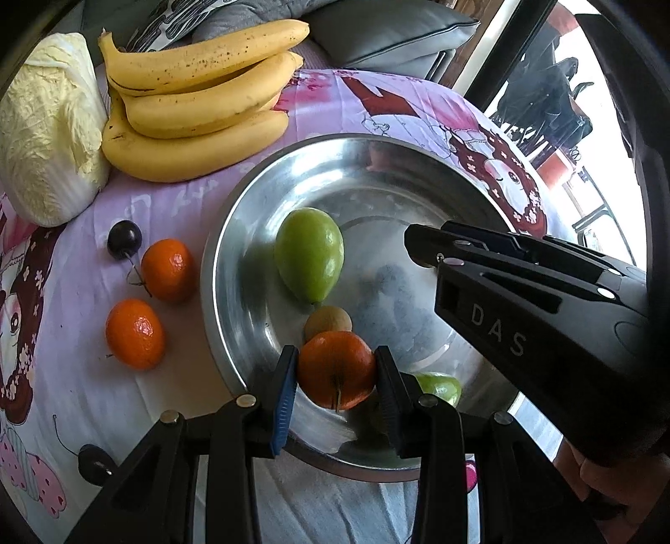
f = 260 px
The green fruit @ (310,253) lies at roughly 0.133 m from the camera.
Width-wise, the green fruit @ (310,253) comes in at 0.039 m.
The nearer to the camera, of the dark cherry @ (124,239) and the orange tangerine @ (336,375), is the orange tangerine.
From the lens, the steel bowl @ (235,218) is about 0.134 m away.
